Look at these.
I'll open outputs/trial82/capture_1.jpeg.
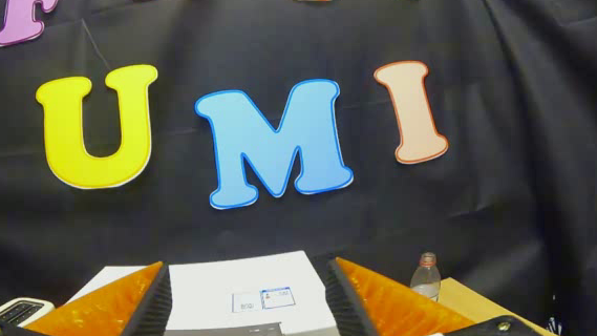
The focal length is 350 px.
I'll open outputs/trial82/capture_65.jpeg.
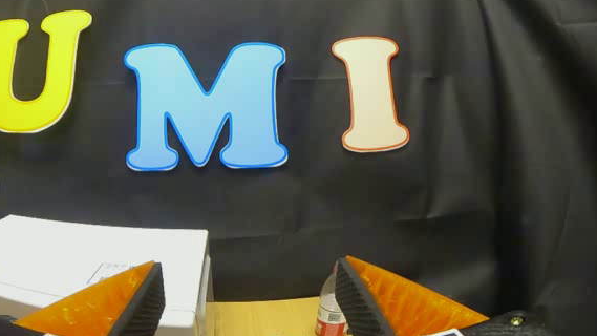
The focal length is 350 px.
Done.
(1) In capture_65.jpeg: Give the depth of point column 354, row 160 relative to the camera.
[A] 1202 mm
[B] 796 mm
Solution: [B]
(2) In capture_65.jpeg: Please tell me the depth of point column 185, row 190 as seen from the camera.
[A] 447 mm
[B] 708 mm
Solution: [B]
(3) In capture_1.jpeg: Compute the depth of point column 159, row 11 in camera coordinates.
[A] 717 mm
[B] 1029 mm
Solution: [A]
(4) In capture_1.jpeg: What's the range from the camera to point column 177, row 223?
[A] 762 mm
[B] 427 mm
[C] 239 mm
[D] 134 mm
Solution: [A]
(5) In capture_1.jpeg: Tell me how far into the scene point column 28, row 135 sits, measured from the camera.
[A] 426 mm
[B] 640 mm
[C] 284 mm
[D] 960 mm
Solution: [B]
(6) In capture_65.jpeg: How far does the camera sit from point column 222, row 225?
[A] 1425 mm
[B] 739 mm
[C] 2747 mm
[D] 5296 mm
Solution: [B]
